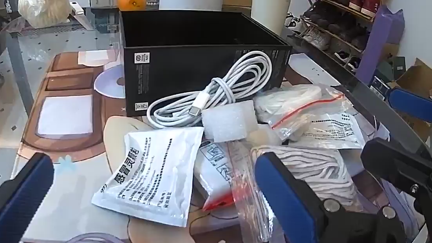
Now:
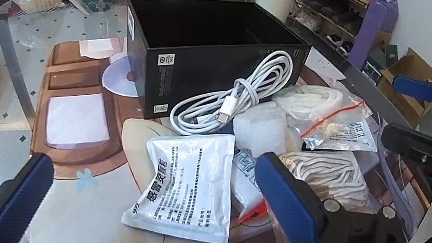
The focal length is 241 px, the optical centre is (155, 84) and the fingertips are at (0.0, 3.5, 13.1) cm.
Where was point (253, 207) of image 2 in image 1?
[219, 196]
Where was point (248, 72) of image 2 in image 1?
[225, 71]
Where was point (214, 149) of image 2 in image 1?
[182, 139]
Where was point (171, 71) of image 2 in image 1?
[148, 70]
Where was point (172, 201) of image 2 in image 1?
[138, 184]
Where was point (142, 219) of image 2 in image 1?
[109, 199]
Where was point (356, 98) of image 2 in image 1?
[337, 92]
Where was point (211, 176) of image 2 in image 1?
[176, 162]
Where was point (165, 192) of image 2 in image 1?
[134, 176]
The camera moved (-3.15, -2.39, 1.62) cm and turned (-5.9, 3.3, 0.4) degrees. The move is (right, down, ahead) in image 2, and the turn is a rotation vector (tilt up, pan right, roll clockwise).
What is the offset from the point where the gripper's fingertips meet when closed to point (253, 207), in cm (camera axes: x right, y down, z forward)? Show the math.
Match in image 1: (219, 196)
Lens distortion: too large to triangulate
Estimated depth ≈ 13.6 cm
Right of the camera ≈ 6.5 cm
Down from the camera ≈ 8.3 cm
Offset = (right, down, depth) − fingertips = (6.5, 8.3, 13.6) − (0.0, 3.5, 13.1) = (6.5, 4.8, 0.5) cm
Between the fingers? no
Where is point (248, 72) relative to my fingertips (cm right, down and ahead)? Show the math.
Match in image 1: (225, 71)
Lens distortion: too large to triangulate
Estimated depth ≈ 21.7 cm
Right of the camera ≈ 8.9 cm
Down from the camera ≈ -1.1 cm
Offset = (right, down, depth) − fingertips = (8.9, -1.1, 21.7) − (0.0, 3.5, 13.1) = (8.9, -4.6, 8.6) cm
Between the fingers? no
